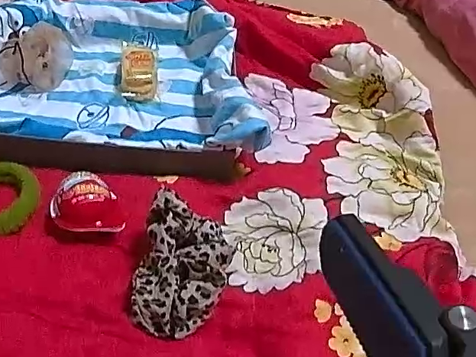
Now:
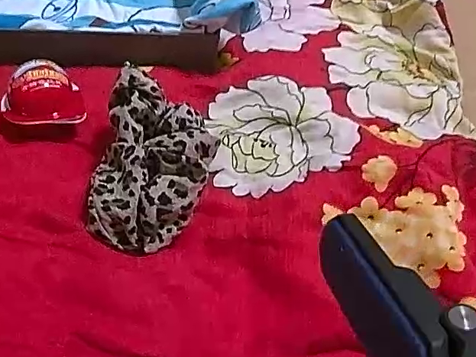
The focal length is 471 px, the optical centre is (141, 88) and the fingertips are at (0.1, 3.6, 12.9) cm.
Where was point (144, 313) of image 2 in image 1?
out of view
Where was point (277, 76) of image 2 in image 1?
[283, 188]
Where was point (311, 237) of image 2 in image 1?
[305, 326]
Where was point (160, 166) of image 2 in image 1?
[189, 273]
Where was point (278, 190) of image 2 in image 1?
[280, 288]
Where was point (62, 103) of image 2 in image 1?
[104, 213]
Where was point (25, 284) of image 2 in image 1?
out of view
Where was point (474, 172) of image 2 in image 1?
[442, 271]
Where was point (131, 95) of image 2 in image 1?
[166, 216]
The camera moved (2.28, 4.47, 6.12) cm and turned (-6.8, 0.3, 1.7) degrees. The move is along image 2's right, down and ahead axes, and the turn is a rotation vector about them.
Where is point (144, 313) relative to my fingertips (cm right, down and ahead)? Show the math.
Same point in image 1: out of view, so can't triangulate
Depth ≈ 20.7 cm
Right of the camera ≈ 0.1 cm
Down from the camera ≈ 10.8 cm
Offset = (right, down, depth) - fingertips = (0.1, 10.8, 20.7) - (0.1, 3.6, 12.9) = (0.0, 7.2, 7.8) cm
Between the fingers? no
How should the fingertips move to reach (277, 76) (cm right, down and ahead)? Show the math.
Same point in image 1: (283, 188)
Lens distortion: too large to triangulate
Depth ≈ 32.9 cm
Right of the camera ≈ 9.8 cm
Down from the camera ≈ -0.9 cm
Offset = (right, down, depth) - fingertips = (9.8, -0.9, 32.9) - (0.1, 3.6, 12.9) = (9.7, -4.5, 20.0) cm
Between the fingers? no
